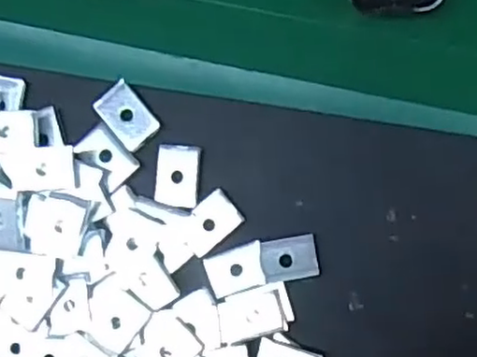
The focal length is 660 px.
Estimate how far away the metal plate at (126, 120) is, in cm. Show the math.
Edges: (106, 91), (147, 140)
Real size: about 3.0 cm
Size in the image = sqrt((147 - 106)^2 + (140 - 91)^2) = 64 px
Depth = focal length * real size / size in the image = 660 * 3.0 / 64 = 30.9 cm
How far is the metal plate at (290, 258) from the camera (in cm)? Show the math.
Edges: (261, 265), (317, 256)
Real size: about 2.6 cm
Size in the image = sqrt((317 - 261)^2 + (265 - 256)^2) = 57 px
Depth = focal length * real size / size in the image = 660 * 2.6 / 57 = 30.1 cm
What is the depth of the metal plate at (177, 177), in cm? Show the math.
Edges: (176, 145), (176, 208)
Real size: about 2.9 cm
Size in the image = 208 - 145 = 63 px
Depth = focal length * real size / size in the image = 660 * 2.9 / 63 = 30.4 cm
